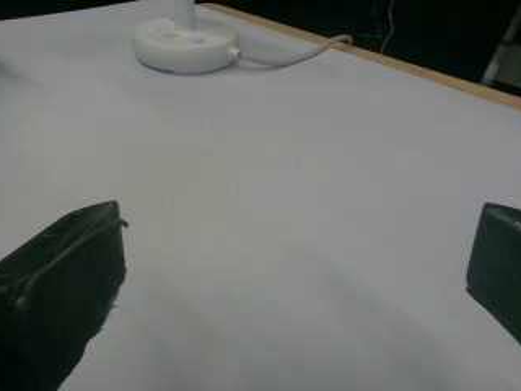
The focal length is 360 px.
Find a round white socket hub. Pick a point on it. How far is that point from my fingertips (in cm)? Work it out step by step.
Where the fingertips would meet: pixel (286, 215), depth ≈ 11.2 cm
Round white socket hub: pixel (178, 51), depth ≈ 35.2 cm
Forward = object depth - fingertip depth = 35.2 - 11.2 = 24.0 cm
Right of the fingertips ≈ -8.9 cm
Down from the fingertips ≈ -15.0 cm
Distance = √(forward² + right² + down²) = √(24.0² + (-8.9)² + (-15.0)²) = 29.7 cm
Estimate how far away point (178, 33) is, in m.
0.382
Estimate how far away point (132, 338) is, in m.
0.153
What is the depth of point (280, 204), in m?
0.227
